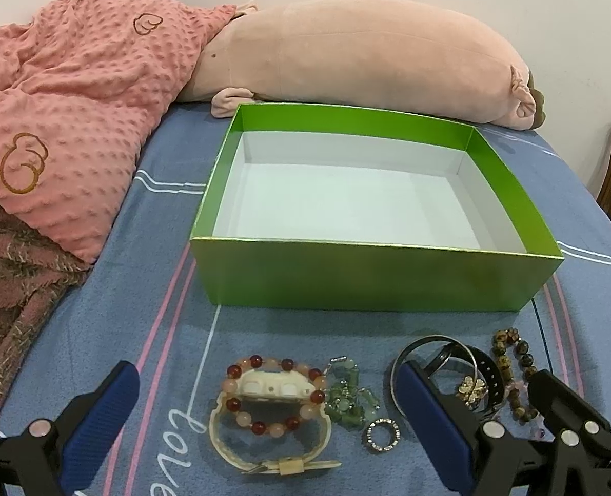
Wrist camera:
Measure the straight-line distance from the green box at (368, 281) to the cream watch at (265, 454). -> approximately 0.127 meters
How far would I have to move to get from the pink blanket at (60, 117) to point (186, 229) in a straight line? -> approximately 0.187 meters
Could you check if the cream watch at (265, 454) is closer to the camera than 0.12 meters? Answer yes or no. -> no
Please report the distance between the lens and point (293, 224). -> approximately 0.291 meters
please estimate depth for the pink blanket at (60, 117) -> approximately 0.229 meters
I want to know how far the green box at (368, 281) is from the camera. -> approximately 0.204 meters
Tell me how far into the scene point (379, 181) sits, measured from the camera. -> approximately 0.347 meters
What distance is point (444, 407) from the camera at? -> approximately 0.075 meters
